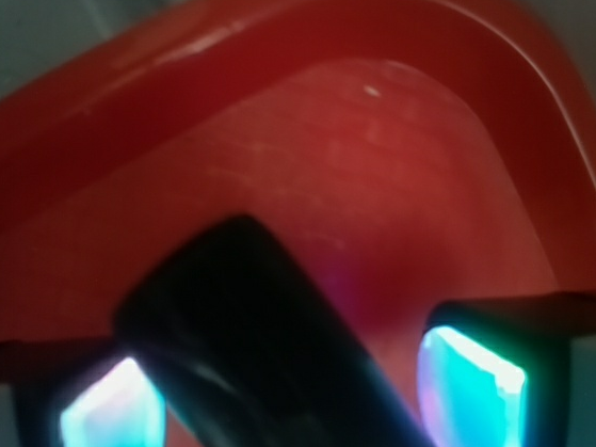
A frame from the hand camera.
1. Need depth of the spot at pixel 592,126 from the camera. Measure in meters. Reply in plain English.
It's 0.083 meters away.
2. How much distance separates the camera from the spot at pixel 132,60? Measure in meters. Reply in plain English.
It's 0.063 meters away.
3. Give me the range from the camera to the spot at pixel 63,32. Measure in meters. Reply in plain English.
Looks like 0.077 meters.
4. Is the spot at pixel 57,233 less than 0.2 meters out from the lens? Return a boolean.
True
5. Is the spot at pixel 431,88 at less than 0.04 meters from the camera? Return a boolean.
False
6. Please report the distance between the lens and the spot at pixel 323,214. Measure in meters. Reply in plain English.
The camera is 0.081 meters from the spot at pixel 323,214.
